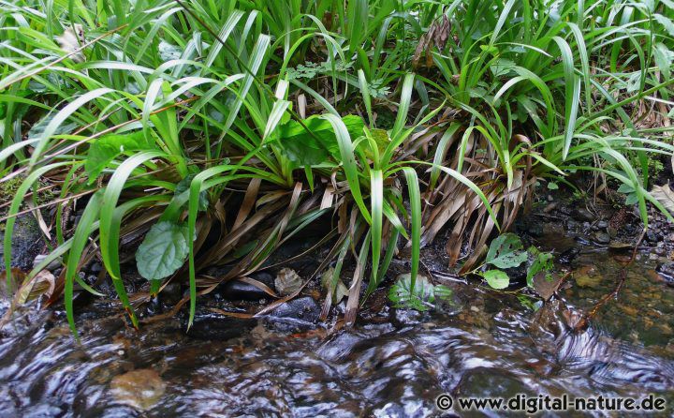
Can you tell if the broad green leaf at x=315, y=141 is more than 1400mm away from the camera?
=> no
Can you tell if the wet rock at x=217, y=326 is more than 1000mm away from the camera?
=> no
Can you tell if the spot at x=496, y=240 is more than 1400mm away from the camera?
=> no
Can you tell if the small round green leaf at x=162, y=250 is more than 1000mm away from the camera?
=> no
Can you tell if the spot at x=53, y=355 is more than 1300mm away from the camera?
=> no
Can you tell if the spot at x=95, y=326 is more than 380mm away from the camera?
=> yes
